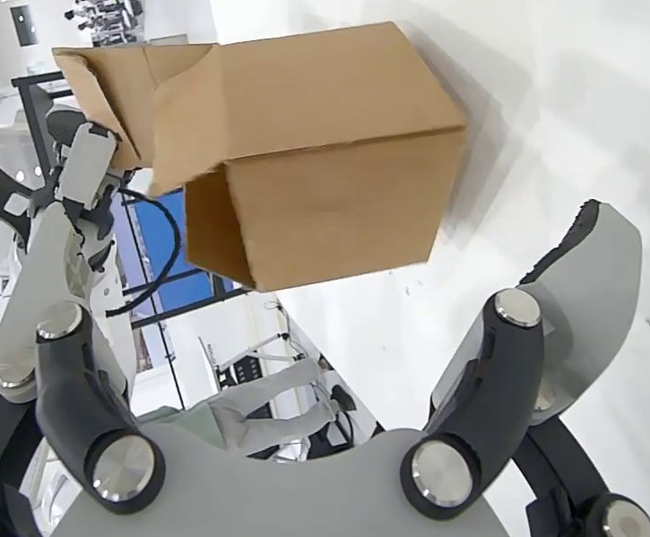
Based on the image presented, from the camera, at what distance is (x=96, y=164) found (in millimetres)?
231

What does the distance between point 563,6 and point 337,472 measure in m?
0.138

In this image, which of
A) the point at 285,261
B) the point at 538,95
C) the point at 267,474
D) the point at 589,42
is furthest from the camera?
the point at 285,261

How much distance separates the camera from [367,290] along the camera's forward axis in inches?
13.88

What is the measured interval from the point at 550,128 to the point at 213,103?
4.80 inches

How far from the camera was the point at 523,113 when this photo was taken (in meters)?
0.152

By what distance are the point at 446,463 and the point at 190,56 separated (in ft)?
0.674

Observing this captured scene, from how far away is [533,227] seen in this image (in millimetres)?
169

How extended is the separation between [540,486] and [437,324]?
17.9 centimetres

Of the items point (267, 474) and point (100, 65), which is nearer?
point (267, 474)

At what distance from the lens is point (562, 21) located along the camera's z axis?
12.3 cm

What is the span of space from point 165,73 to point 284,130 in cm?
10.2

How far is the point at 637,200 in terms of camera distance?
127 mm

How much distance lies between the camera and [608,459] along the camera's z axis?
0.579ft

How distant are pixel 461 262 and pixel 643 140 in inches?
4.38

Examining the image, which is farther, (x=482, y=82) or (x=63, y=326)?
(x=482, y=82)

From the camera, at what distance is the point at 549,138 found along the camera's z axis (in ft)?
0.480

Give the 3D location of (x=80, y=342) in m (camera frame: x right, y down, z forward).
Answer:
(-0.045, 0.014, 0.078)

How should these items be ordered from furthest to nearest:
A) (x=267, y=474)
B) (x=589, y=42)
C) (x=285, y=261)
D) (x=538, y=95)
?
(x=285, y=261), (x=538, y=95), (x=589, y=42), (x=267, y=474)

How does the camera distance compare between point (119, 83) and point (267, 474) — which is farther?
point (119, 83)

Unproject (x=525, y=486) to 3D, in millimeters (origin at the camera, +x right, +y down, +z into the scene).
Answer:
(93, 105, 232)

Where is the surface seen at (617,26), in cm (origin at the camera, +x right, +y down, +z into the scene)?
(8.0, -6.4, 11.0)

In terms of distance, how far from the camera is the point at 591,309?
0.262 feet
